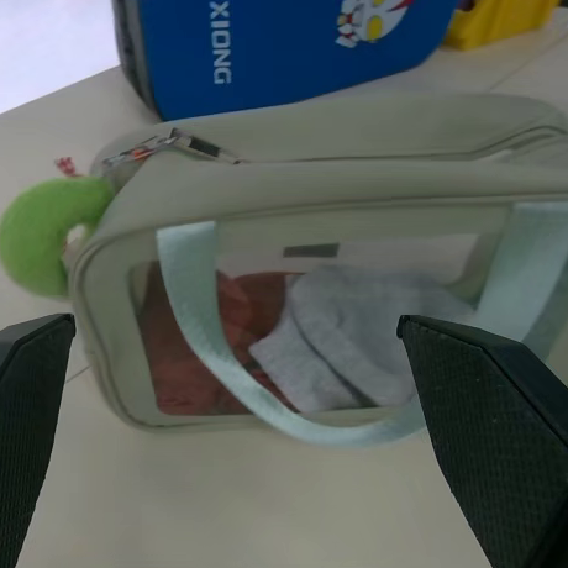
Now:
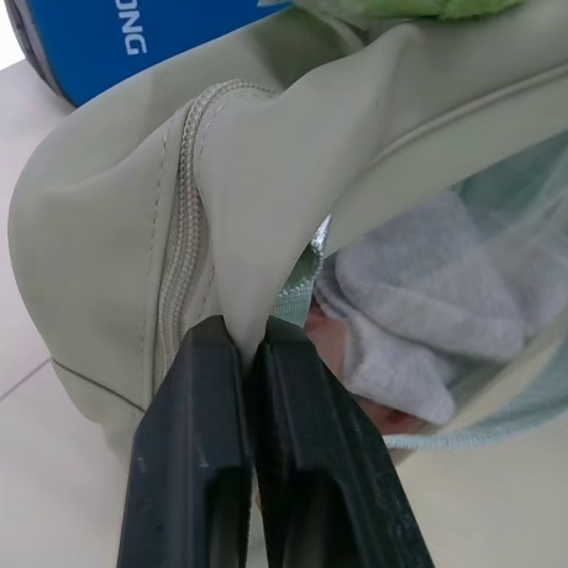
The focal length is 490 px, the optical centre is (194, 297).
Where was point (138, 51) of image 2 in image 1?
[224, 81]
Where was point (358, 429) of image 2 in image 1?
on the gripper
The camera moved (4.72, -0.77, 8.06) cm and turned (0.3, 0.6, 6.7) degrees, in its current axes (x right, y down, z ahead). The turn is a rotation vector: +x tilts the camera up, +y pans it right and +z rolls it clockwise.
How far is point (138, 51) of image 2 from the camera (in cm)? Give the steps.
In image 1: (224, 81)
Lens distortion: small
With the camera's turn undone = (224, 81) rotated by (-0.3, -0.6, -6.7) degrees = (194, 82)
Parallax in x = 194 - 138 = 56 px
Pixels from centre = 194 - 194 = 0 px
Depth = (focal length · move right - pixels from centre · move ahead) / parallax = (490 · 4.72 - 0 · 8.06) / 56 = (2312.8 - 0) / 56 = 2312.8 / 56 = 41.3 cm
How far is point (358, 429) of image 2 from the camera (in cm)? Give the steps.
In image 1: it moves with the camera, so can't triangulate
Depth by eye ≈ 6.5 cm
